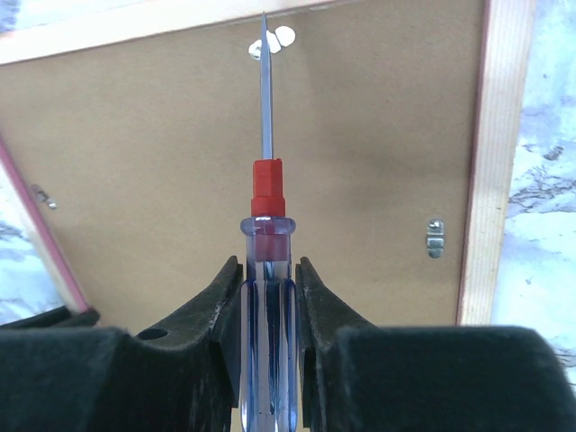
Operator: i need the depth for pixel (31, 178)
[mm] Leave out the unit.
Robot: 265
Operator: Does pixel (339, 154) fall at a range of less than 80 mm from the camera?
Robot: nope
Operator: What's the camera's distance to the small metal clip at (281, 38)? [mm] Leave out the unit.
Robot: 168
Operator: So how far away from us is pixel (463, 202) in this picture? [mm] Leave out the unit.
Robot: 179
Operator: how much further back is pixel (141, 103) compared to pixel (520, 112)
[mm] Leave out the unit.
Robot: 59
Operator: Find the distance between the small metal clip at (281, 38) and pixel (520, 112). [mm] Leave out the unit.
Robot: 112
Operator: If I'm looking through this camera, how far away is pixel (546, 130)? [mm] Leave out the unit.
Robot: 160
